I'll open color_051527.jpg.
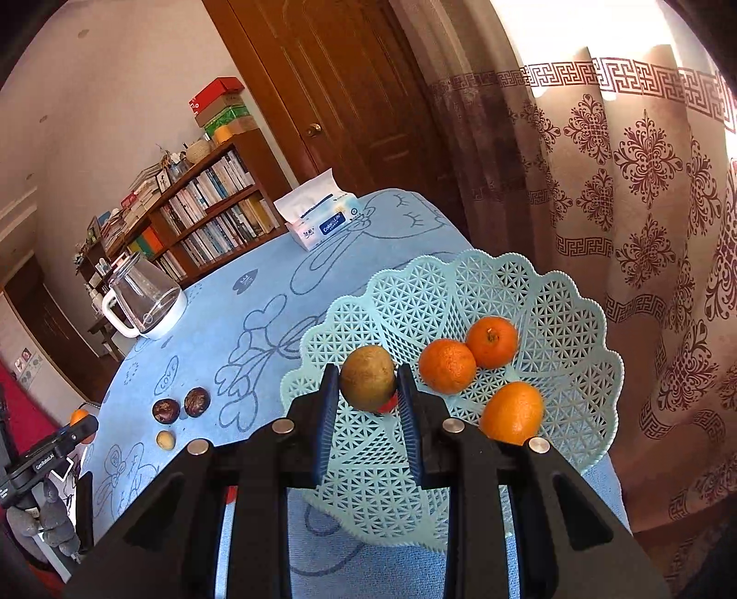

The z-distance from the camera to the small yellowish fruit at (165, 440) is 246 mm.
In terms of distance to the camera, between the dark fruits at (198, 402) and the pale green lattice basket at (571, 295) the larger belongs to the dark fruits.
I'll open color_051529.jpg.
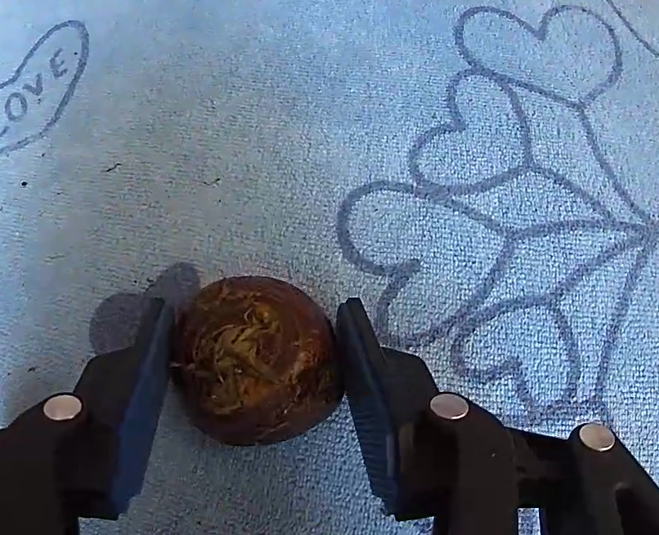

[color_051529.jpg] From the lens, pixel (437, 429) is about 82 mm away.
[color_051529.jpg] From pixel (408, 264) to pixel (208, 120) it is 85 mm.
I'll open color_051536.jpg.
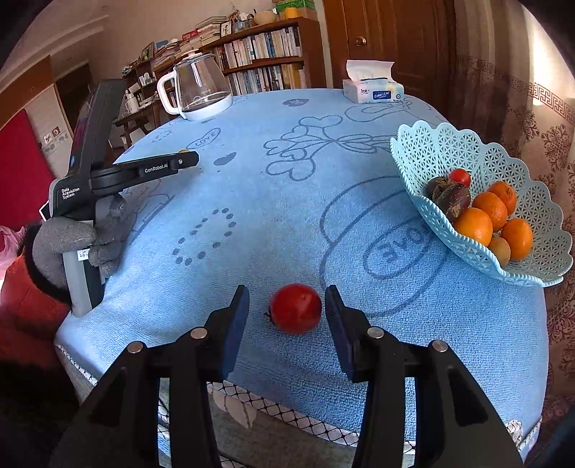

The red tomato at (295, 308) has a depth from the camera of 110 mm.
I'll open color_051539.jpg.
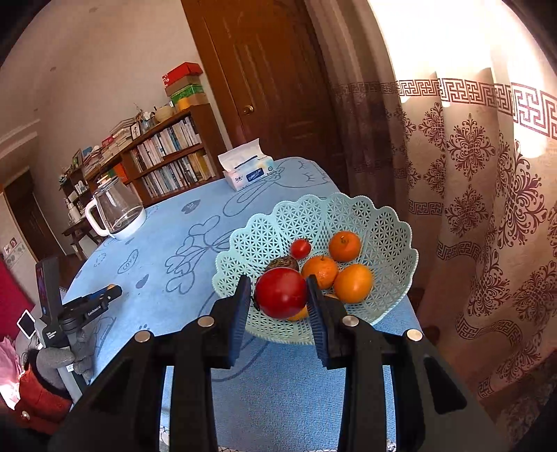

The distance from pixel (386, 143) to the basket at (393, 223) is 815 mm.
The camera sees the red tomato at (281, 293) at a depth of 113 mm.
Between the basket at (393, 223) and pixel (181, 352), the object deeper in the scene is the basket at (393, 223).
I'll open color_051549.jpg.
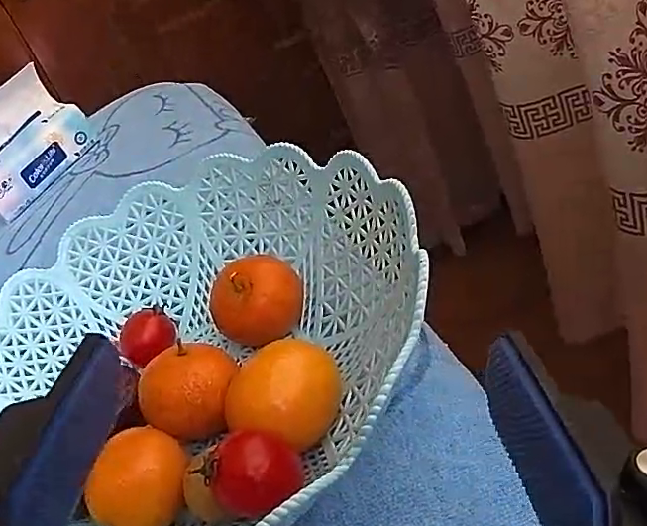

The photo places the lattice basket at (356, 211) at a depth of 246 mm.
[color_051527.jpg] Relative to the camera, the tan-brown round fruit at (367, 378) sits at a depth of 111 mm.
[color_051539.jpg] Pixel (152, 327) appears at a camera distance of 245 mm.
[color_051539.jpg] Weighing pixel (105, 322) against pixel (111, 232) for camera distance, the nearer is pixel (105, 322).
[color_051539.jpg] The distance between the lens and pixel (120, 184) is 545 mm.
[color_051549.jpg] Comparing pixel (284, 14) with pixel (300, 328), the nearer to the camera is pixel (300, 328).
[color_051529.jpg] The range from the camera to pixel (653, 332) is 126 mm.
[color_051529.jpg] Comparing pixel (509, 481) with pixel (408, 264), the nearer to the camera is pixel (509, 481).
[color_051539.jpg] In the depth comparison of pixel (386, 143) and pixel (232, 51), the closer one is pixel (386, 143).
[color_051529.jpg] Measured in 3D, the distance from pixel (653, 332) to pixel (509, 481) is 90 mm.
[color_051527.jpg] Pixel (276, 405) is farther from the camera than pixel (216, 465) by 188 mm.
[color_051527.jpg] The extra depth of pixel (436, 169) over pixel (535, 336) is 1038 mm.
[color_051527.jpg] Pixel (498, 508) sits 45 mm from the camera.
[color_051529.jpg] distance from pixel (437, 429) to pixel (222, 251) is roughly 86 mm
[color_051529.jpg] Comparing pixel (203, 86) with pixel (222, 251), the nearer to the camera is pixel (222, 251).
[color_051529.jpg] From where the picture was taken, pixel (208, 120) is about 165 mm away.
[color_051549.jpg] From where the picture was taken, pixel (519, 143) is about 711 mm away.
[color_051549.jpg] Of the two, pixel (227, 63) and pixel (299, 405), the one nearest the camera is pixel (299, 405).
